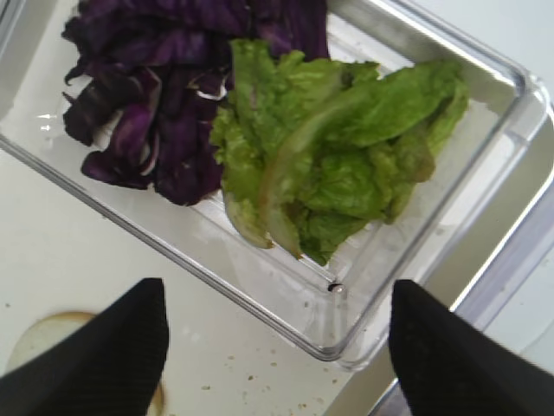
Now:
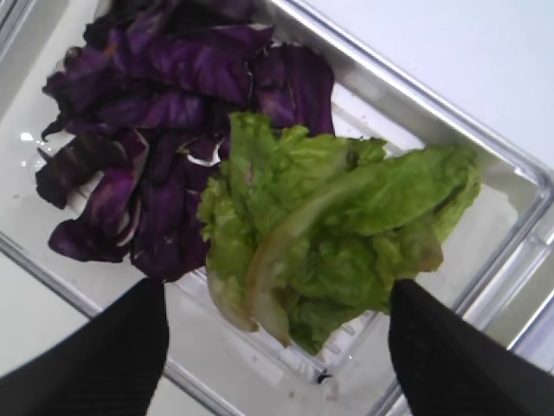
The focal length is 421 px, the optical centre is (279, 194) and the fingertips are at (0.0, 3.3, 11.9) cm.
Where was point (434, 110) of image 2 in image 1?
[418, 26]
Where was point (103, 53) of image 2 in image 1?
out of view
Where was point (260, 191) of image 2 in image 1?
[265, 113]
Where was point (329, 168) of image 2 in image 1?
[326, 89]
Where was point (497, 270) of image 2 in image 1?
[477, 168]
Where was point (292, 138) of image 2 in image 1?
[290, 62]
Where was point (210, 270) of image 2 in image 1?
[226, 193]
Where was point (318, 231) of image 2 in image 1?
[319, 147]
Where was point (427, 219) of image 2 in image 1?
[419, 132]
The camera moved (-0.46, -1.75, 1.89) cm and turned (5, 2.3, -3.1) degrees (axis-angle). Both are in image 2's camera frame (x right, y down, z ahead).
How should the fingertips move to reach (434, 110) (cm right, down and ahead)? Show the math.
Same point in image 1: (418, 26)
Lens distortion: small
With the camera's turn undone = (418, 26) rotated by (-5, -2.3, 3.1) degrees = (403, 76)
Disparity in y = 76 - 110 = -34 px
Pixels from centre = 76 - 194 = -118 px
Depth = (focal length * move down - pixels from centre * move ahead) / disparity = (421 * (-1.75) - (-118) * 1.89) / (-34) = (-736.75 - (-223.02)) / (-34) = -513.73 / (-34) = 15.1 cm
Right of the camera = (x - centre x) * depth / focal length = (434 - 279) * 15.1 / 421 = 5.6 cm
Down from the camera = (y - centre y) * depth / focal length = (110 - 194) * 15.1 / 421 = -3.0 cm
From the fingertips = (right, down, depth) - fingertips = (5.6, -3.0, 15.1) - (0.0, 3.3, 11.9) = (5.6, -6.3, 3.2) cm
Between the fingers? no
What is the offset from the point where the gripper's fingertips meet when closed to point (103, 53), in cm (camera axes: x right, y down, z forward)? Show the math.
Same point in image 1: out of view, so can't triangulate
Depth: about 17.5 cm
Right of the camera = (x - centre x) * depth / focal length = (103 - 279) * 17.5 / 421 = -7.3 cm
Down from the camera = (y - centre y) * depth / focal length = (53 - 194) * 17.5 / 421 = -5.9 cm
From the fingertips = (right, down, depth) - fingertips = (-7.3, -5.9, 17.5) - (0.0, 3.3, 11.9) = (-7.3, -9.2, 5.6) cm
Between the fingers? no
